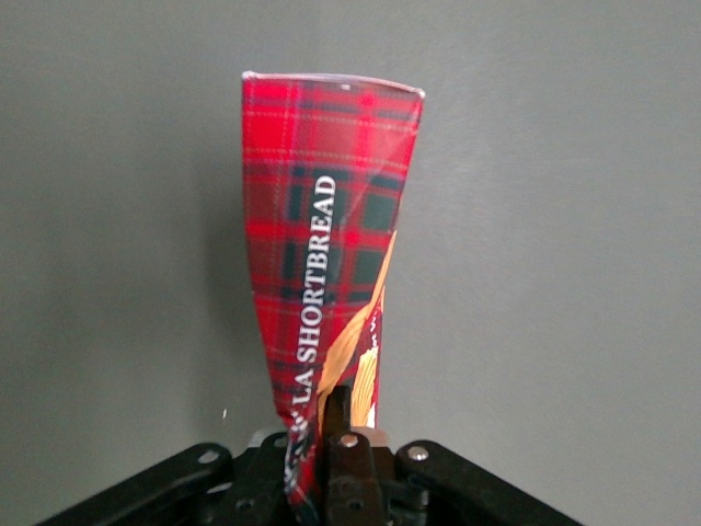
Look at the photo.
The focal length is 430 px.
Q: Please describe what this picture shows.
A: A black robotic gripper holds a crumpled red tartan shortbread package in front of a plain grey surface.
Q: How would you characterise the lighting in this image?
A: The lighting is rather dim, with darker areas towards the left side.
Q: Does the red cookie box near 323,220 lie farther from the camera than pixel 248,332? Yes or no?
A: no
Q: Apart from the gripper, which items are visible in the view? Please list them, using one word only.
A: Package
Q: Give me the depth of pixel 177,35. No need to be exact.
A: 24 centimeters
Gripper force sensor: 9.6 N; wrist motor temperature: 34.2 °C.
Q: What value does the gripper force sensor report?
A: 9.6 N
